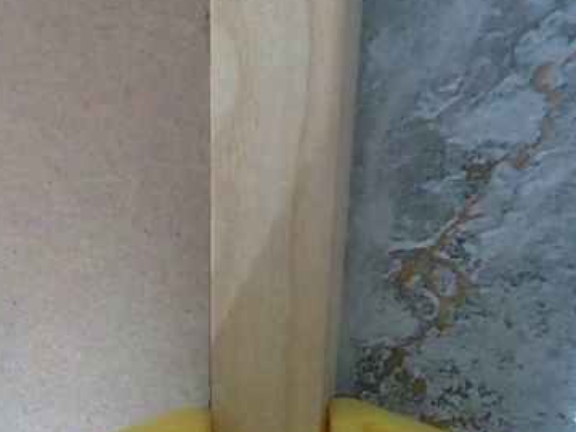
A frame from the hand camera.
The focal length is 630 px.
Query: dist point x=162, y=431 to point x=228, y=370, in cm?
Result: I get 1.2 centimetres.
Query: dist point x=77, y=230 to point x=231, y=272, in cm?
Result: I get 3.2 centimetres.
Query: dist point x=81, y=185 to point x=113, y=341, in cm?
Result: I get 2.8 centimetres.
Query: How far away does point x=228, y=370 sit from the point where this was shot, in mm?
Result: It's about 86 millimetres away.
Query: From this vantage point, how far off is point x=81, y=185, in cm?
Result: It's roughly 9.6 centimetres from the lens.
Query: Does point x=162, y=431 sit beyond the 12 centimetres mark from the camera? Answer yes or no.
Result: No
